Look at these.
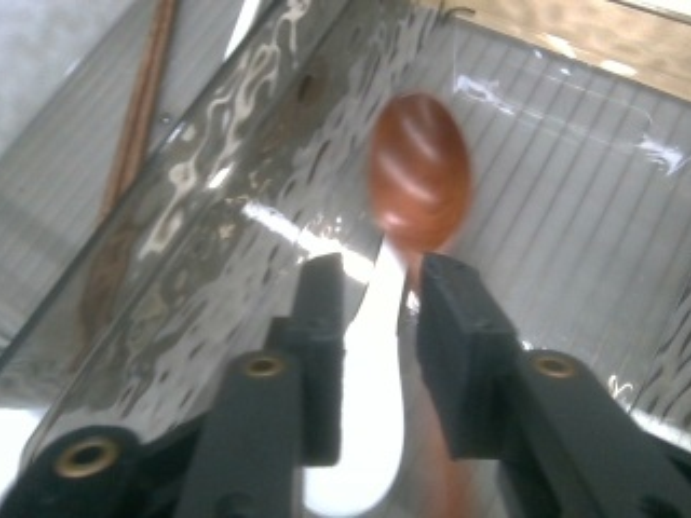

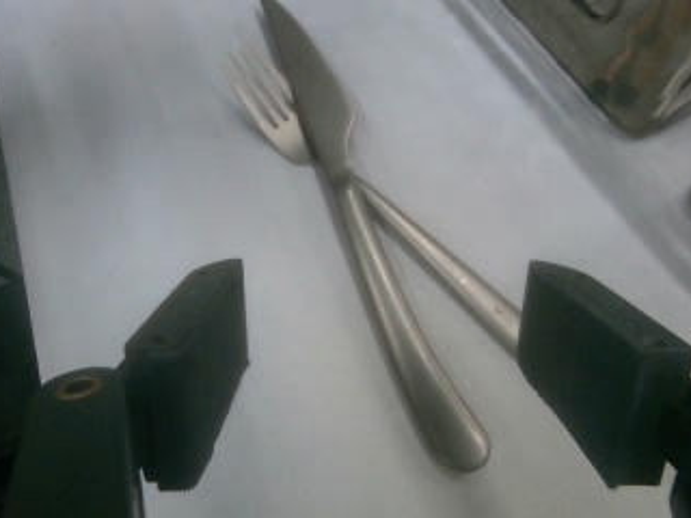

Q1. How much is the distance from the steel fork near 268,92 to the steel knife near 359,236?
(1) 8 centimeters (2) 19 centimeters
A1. (1) 8 centimeters

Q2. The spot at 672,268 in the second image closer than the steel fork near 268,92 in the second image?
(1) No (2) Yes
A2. (2) Yes

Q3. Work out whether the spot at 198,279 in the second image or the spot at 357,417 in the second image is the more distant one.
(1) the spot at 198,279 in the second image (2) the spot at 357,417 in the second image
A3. (2) the spot at 357,417 in the second image

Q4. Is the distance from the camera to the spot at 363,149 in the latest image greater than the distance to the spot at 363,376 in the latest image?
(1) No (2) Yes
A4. (2) Yes

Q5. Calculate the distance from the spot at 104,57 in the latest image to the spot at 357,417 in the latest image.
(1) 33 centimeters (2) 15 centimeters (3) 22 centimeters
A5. (3) 22 centimeters

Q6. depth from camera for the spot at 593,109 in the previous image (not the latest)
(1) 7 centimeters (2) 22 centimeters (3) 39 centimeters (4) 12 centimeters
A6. (2) 22 centimeters

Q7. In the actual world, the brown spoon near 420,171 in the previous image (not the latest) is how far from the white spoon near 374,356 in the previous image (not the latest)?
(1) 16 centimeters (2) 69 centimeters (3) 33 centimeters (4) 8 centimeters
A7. (4) 8 centimeters

